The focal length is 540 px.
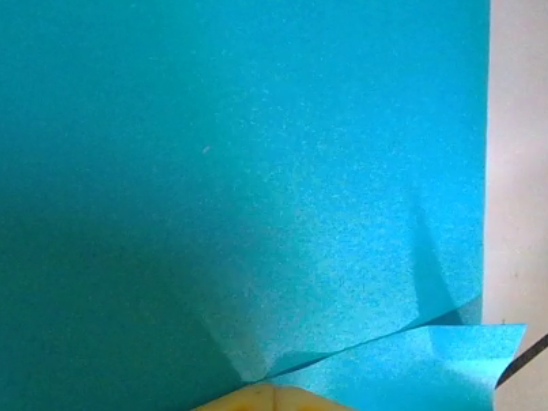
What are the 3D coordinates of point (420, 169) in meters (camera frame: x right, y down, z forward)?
(0.030, -0.007, 0.110)

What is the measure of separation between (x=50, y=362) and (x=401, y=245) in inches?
2.72

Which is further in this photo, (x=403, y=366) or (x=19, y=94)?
(x=403, y=366)

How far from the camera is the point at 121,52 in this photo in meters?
0.073

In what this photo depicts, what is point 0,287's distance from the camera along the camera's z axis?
67 millimetres

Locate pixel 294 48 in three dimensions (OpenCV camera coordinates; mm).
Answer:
(3, -26, 90)

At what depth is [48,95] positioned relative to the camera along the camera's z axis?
0.225ft

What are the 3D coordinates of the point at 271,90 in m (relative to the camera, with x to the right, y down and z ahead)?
(-0.001, -0.019, 0.088)

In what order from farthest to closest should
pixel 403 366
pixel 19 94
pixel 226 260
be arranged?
1. pixel 403 366
2. pixel 226 260
3. pixel 19 94

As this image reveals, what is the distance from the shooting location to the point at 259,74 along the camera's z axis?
0.086 meters

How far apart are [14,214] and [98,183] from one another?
0.038 ft

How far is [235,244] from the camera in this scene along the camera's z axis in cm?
8.7

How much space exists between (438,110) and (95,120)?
7.0cm

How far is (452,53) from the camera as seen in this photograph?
0.369 ft

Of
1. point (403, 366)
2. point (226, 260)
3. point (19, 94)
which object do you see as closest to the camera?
point (19, 94)

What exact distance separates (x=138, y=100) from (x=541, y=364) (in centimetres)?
13.1

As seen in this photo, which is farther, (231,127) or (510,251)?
(510,251)

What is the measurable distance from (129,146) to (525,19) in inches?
3.92

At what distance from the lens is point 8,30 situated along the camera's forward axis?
65 millimetres

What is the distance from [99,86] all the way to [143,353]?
0.129 feet

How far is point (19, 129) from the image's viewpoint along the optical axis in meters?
0.067

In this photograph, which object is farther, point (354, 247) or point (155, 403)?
point (354, 247)

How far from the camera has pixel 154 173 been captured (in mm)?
78
